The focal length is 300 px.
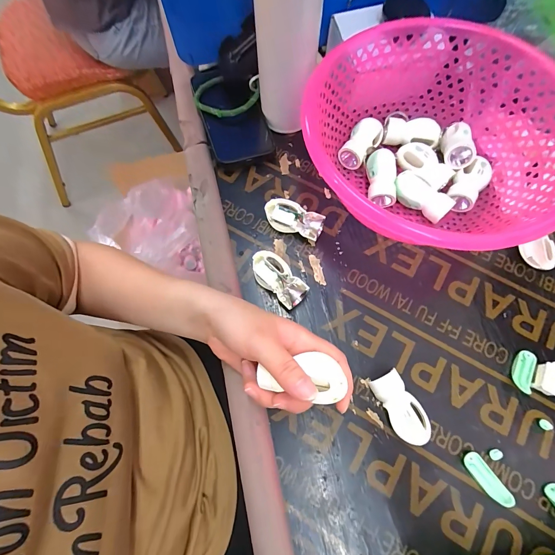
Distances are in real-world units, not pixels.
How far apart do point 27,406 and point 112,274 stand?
6.21 inches

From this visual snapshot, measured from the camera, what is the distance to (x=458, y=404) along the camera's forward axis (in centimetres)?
28.2

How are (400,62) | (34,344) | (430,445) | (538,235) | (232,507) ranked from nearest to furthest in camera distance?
(34,344), (538,235), (430,445), (232,507), (400,62)

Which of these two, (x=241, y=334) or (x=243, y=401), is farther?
(x=243, y=401)

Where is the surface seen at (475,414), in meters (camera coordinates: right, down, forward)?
(0.185, 0.128, 0.279)

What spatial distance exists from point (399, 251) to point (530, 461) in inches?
8.74

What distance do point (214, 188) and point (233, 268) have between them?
0.105 meters

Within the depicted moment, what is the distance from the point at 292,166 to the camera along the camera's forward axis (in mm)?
372

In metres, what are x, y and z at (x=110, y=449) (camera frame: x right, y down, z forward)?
(-0.127, 0.131, 0.228)

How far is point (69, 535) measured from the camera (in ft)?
0.621

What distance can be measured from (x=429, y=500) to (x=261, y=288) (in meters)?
0.241

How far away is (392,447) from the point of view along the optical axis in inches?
10.68

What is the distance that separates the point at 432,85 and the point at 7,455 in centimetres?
50.6

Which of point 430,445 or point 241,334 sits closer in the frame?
point 241,334

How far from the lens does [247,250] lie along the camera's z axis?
33.7 cm

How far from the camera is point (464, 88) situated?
0.347 meters

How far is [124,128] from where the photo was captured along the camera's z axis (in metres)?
1.006

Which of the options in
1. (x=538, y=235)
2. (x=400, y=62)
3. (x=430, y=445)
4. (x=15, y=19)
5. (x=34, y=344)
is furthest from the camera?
(x=15, y=19)

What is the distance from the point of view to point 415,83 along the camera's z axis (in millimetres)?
361

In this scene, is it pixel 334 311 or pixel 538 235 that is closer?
pixel 538 235

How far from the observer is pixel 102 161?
1061 mm

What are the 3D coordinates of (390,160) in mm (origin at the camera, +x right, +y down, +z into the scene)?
(128, -133, 340)

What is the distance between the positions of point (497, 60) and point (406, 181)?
0.152 m
